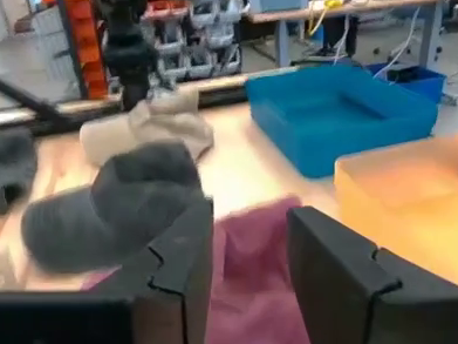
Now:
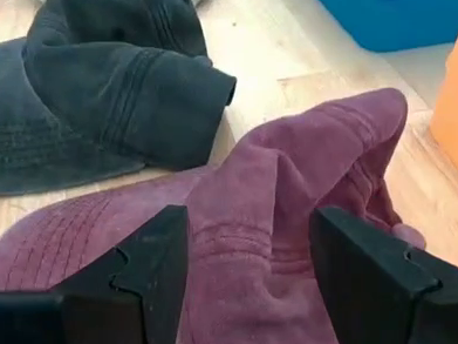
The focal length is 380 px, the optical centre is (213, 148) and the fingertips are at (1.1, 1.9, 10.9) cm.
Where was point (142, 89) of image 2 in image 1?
[159, 207]
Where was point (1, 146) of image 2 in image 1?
[79, 243]
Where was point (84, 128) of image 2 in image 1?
[126, 231]
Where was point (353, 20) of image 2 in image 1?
[297, 160]
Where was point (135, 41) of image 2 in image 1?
[156, 182]
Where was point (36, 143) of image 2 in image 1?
[99, 241]
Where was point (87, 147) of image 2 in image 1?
[128, 242]
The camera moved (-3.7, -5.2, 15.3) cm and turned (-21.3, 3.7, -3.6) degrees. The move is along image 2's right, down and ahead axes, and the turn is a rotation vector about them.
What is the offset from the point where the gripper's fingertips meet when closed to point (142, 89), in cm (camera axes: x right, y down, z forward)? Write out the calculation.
Same point in image 1: (159, 207)
Lens distortion: small
With the camera's turn undone = (159, 207) rotated by (21.3, -3.7, 3.6) degrees = (133, 59)
Shift in y = 59 - 89 = -30 px
Pixels from centre = 59 - 148 = -89 px
Depth = (focal length · move down - pixels from centre · move ahead) / shift = (380 · (-5.2) - (-89) · 15.3) / (-30) = (-1976 - (-1361.7)) / (-30) = -614.3 / (-30) = 20.5 cm
Right of the camera = (x - centre x) · depth / focal length = (142 - 213) · 20.5 / 380 = -3.8 cm
Down from the camera = (y - centre y) · depth / focal length = (89 - 148) · 20.5 / 380 = -3.2 cm
From the fingertips = (right, down, depth) - fingertips = (-3.8, -3.2, 20.5) - (1.1, 1.9, 10.9) = (-4.9, -5.1, 9.6) cm
Between the fingers? no
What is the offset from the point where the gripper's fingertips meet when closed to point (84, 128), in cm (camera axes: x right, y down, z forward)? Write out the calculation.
Same point in image 1: (126, 231)
Lens distortion: small
With the camera's turn undone = (126, 231) rotated by (21.3, -3.7, 3.6) degrees = (100, 82)
Shift in y = 82 - 128 = -46 px
Pixels from centre = 82 - 148 = -66 px
Depth = (focal length · move down - pixels from centre · move ahead) / shift = (380 · (-5.2) - (-66) · 15.3) / (-46) = (-1976 - (-1009.8)) / (-46) = -966.2 / (-46) = 21.0 cm
Right of the camera = (x - centre x) · depth / focal length = (84 - 213) · 21.0 / 380 = -7.1 cm
Down from the camera = (y - centre y) · depth / focal length = (128 - 148) · 21.0 / 380 = -1.1 cm
From the fingertips = (right, down, depth) - fingertips = (-7.1, -1.1, 21.0) - (1.1, 1.9, 10.9) = (-8.2, -3.0, 10.1) cm
Between the fingers? no
